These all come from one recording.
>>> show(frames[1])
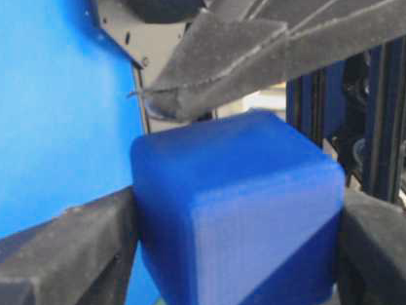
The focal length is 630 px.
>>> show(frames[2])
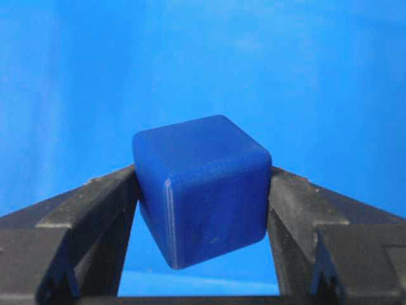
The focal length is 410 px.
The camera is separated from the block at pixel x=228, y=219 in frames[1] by 13 centimetres.
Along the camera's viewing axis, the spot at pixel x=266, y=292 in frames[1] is 14 centimetres out.
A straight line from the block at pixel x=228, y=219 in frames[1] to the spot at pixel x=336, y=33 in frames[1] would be 5 centimetres long.
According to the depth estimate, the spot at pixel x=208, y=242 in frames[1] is 13 centimetres from the camera.
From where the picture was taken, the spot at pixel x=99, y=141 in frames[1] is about 56 centimetres away.
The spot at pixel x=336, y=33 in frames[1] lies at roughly 14 centimetres from the camera.
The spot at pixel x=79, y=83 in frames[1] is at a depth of 53 centimetres.
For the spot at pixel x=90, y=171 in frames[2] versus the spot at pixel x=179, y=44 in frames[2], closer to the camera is the spot at pixel x=90, y=171 in frames[2].
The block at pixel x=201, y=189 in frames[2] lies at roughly 13 centimetres from the camera.
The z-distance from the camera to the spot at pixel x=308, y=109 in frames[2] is 40 centimetres.
